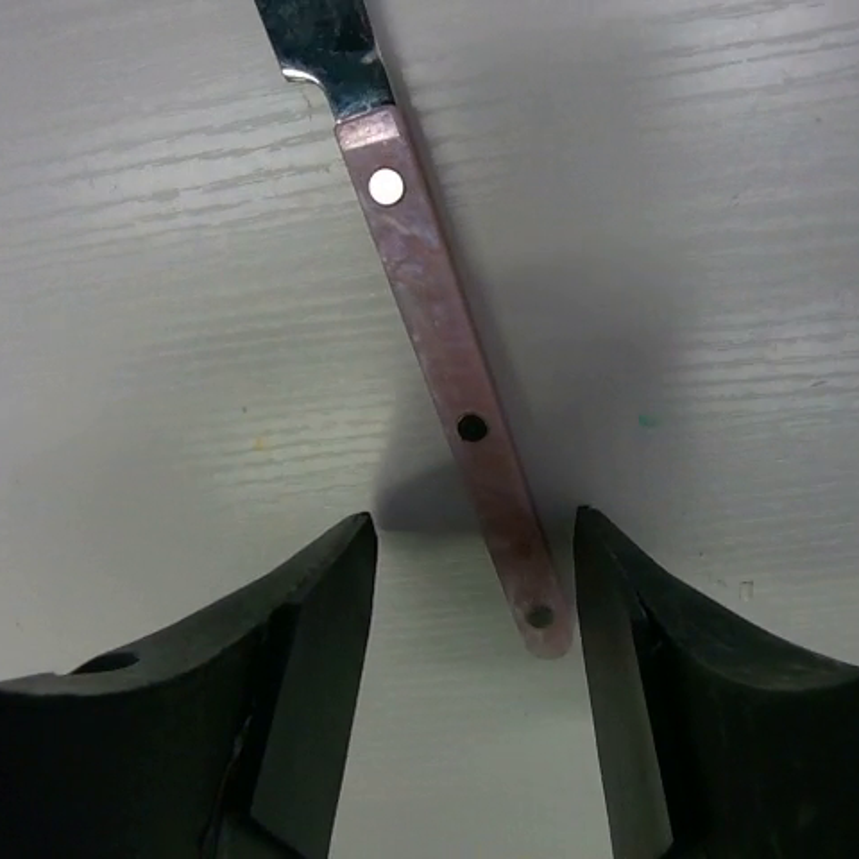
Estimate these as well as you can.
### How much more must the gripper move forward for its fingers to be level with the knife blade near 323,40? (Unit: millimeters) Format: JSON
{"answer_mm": 43}

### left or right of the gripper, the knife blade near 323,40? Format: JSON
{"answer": "left"}

